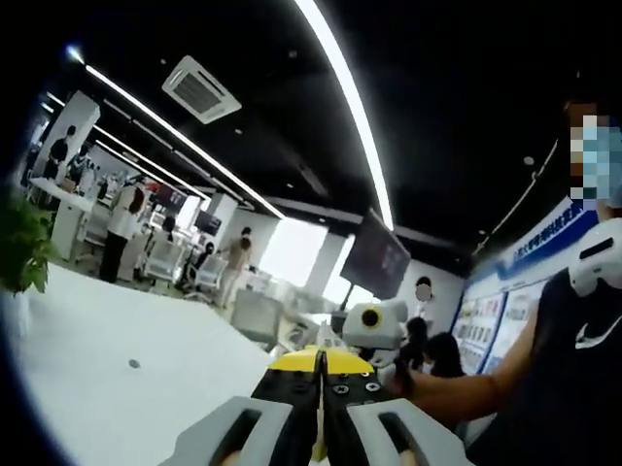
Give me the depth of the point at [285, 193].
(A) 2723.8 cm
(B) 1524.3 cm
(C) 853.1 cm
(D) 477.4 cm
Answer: D
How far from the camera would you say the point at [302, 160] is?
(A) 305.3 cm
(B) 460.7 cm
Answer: A
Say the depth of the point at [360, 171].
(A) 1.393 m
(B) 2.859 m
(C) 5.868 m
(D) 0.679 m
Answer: B
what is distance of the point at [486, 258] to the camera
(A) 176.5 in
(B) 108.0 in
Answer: B
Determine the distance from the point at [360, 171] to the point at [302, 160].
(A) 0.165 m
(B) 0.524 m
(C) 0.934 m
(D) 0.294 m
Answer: C
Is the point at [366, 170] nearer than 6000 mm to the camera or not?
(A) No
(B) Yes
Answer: B
